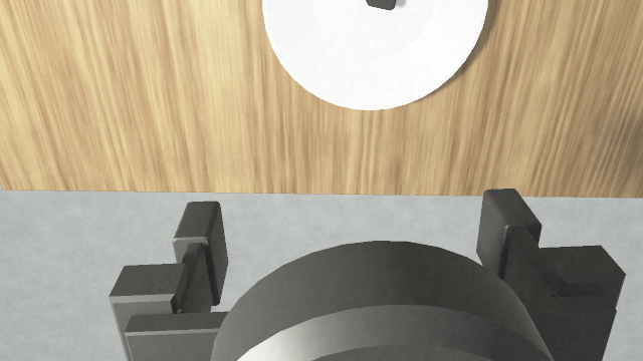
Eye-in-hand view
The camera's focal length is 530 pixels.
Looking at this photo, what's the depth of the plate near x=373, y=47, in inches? around 17.4 inches
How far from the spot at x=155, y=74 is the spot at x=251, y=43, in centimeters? around 9.1 centimeters
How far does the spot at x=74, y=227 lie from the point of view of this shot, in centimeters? around 146.1 centimeters
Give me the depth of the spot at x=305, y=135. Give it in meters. around 0.494 meters
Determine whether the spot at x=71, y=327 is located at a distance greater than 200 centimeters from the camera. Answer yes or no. no
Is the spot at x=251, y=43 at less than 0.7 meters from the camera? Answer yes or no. yes
